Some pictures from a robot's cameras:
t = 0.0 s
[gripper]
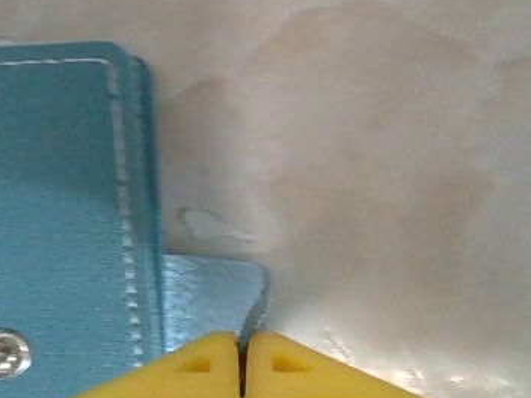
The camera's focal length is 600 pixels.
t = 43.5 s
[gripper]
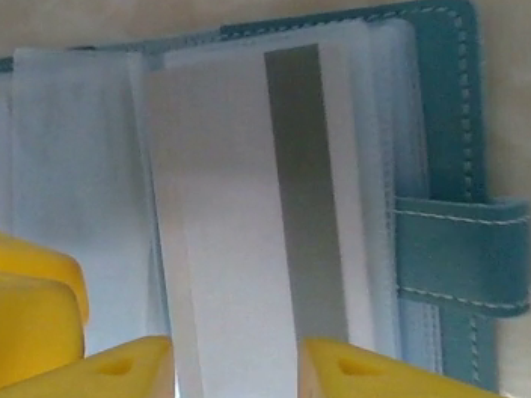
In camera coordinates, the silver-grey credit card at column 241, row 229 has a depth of 14 centimeters.
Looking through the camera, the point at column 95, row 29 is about 17 centimeters away.
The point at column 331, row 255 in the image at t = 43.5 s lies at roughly 13 centimeters from the camera.
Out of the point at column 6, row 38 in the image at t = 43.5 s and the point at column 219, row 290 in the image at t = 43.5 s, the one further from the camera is the point at column 6, row 38 in the image at t = 43.5 s.
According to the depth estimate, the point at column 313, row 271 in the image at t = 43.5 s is 13 centimeters from the camera.
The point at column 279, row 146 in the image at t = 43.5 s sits 13 centimeters from the camera.
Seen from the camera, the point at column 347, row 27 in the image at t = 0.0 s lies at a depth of 11 centimeters.
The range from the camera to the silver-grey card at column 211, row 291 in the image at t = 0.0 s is 13 centimeters.
